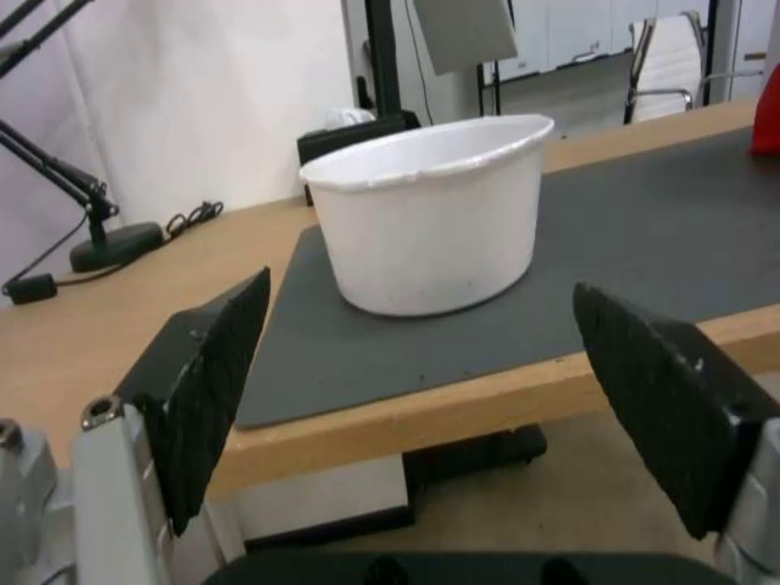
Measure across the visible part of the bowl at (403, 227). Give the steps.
Actual size ≈ 17.9 cm
Endpoints: (327, 247), (539, 193)
Size in the image = √((539 - 327)² + (247 - 193)²) = 219 px
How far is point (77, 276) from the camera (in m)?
0.642
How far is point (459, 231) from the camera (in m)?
0.288
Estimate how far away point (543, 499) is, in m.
1.185
